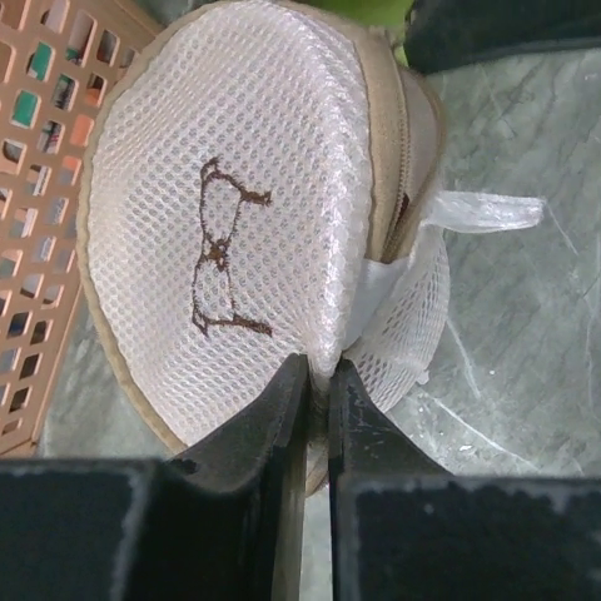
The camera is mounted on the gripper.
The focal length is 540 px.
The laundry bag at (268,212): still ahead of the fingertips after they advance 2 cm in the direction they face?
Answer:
Yes
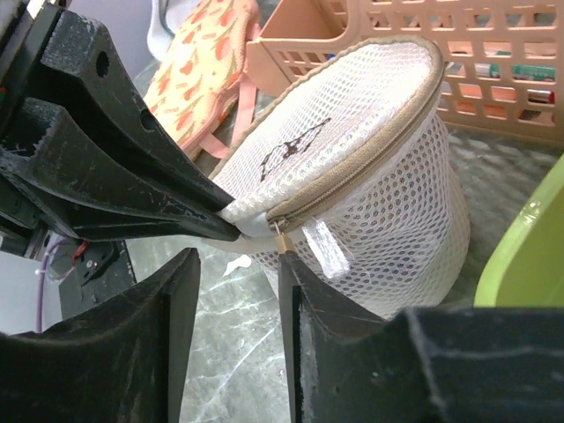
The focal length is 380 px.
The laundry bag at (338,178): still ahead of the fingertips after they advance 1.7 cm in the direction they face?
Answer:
Yes
